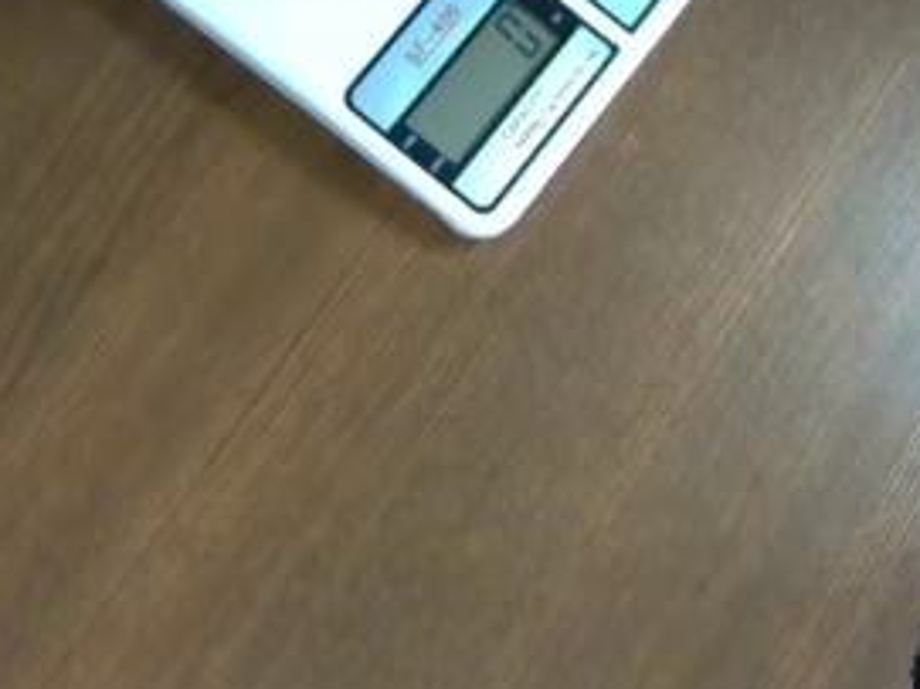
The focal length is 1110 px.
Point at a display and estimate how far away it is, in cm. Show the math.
Location: (493, 69)
Edges: (432, 142), (535, 16)
Size in pixels = √((535 − 432)² + (142 − 16)²) = 163 px
Actual size ≈ 5.1 cm
Depth = focal length × actual size / size in pixels = 1110 × 5.1 / 163 = 34.7 cm
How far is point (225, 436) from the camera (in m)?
0.325
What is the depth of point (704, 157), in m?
0.345
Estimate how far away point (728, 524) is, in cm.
32.2
